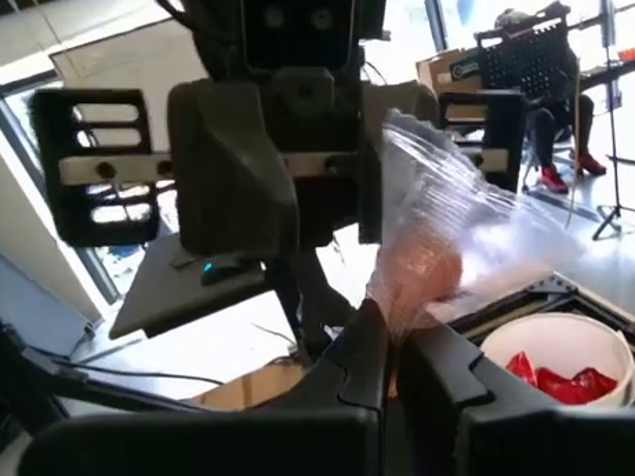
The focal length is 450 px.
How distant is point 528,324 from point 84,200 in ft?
1.579

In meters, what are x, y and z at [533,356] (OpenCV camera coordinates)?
(0.251, 0.138, 0.499)

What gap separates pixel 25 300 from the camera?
9.769 feet

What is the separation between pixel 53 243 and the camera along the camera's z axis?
3.223 metres

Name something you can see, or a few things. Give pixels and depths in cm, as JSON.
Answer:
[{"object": "candy", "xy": [421, 269], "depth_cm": 9.5}]

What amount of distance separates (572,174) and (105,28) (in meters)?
3.250

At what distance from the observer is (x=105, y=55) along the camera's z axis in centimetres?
280.8

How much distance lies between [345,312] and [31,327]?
9.501 feet

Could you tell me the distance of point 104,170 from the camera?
0.556 feet

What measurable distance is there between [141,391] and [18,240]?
3.085m

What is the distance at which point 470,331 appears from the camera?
0.691 meters

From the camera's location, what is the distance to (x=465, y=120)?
19.3 centimetres

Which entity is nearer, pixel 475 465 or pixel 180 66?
pixel 475 465

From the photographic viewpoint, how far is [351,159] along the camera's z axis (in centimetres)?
17.8

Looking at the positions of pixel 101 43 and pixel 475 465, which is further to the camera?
pixel 101 43

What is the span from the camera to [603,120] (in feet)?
10.603

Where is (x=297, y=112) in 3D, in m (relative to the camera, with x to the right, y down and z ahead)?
(-0.008, -0.050, 0.179)

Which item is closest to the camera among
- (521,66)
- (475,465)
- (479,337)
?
(475,465)
